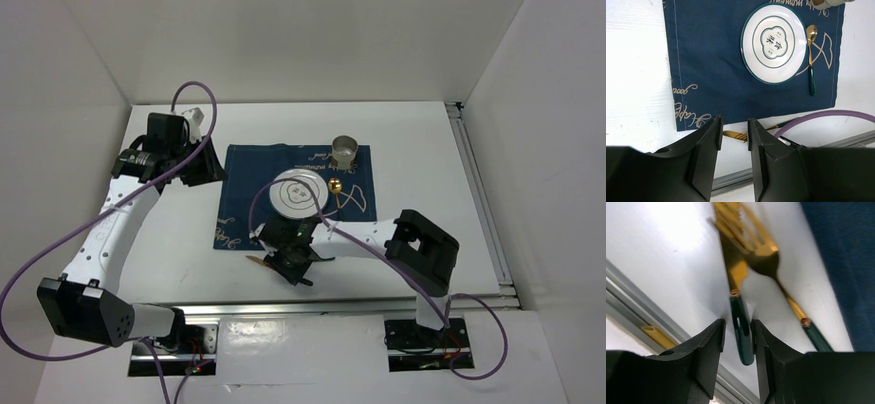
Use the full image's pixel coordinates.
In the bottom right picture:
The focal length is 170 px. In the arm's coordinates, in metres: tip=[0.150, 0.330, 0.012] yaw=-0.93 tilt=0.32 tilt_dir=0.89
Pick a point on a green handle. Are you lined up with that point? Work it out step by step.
Green handle: pixel (741, 328)
Where the gripper would land: (737, 323)
Offset right in the picture ≈ 0.004 m
Offset up in the picture ≈ -0.001 m
Picture right, in the arm's axes = (cos(yaw), sin(yaw)) = (cos(-0.93), sin(-0.93)) = (0.598, -0.802)
Picture up, in the arm's axes = (-sin(yaw), cos(yaw)) = (0.802, 0.598)
Move = offset right × picture right + offset up × picture up = 0.004 × (0.598, -0.802) + (-0.001) × (0.802, 0.598) = (0.002, -0.004) m
Target = tip + move = (0.150, 0.330) + (0.002, -0.004) = (0.152, 0.326) m
Length of the move = √(0.002² + (-0.004)²) = 0.004 m
Lined up (within 0.02 m)? 0.004 < 0.02, so yes
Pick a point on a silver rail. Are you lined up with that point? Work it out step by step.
Silver rail: pixel (631, 299)
Where the gripper would land: (737, 323)
Offset right in the picture ≈ -0.094 m
Offset up in the picture ≈ 0.021 m
Picture right, in the arm's axes = (cos(yaw), sin(yaw)) = (cos(-0.93), sin(-0.93)) = (0.598, -0.802)
Picture up, in the arm's axes = (-sin(yaw), cos(yaw)) = (0.802, 0.598)
Move = offset right × picture right + offset up × picture up = -0.094 × (0.598, -0.802) + 0.021 × (0.802, 0.598) = (-0.039, 0.088) m
Target = tip + move = (0.150, 0.330) + (-0.039, 0.088) = (0.111, 0.418) m
Length of the move = √((-0.039)² + 0.088²) = 0.096 m
Lined up (within 0.02 m)? 0.096 ≥ 0.02, so no
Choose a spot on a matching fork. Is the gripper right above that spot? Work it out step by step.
Matching fork: pixel (763, 261)
Where the gripper would land: (737, 323)
Offset right in the picture ≈ 0.021 m
Offset up in the picture ≈ 0.058 m
Picture right, in the arm's axes = (cos(yaw), sin(yaw)) = (cos(-0.93), sin(-0.93)) = (0.598, -0.802)
Picture up, in the arm's axes = (-sin(yaw), cos(yaw)) = (0.802, 0.598)
Move = offset right × picture right + offset up × picture up = 0.021 × (0.598, -0.802) + 0.058 × (0.802, 0.598) = (0.059, 0.018) m
Target = tip + move = (0.150, 0.330) + (0.059, 0.018) = (0.209, 0.348) m
Length of the move = √(0.059² + 0.018²) = 0.062 m
Lined up (within 0.02 m)? 0.062 ≥ 0.02, so no
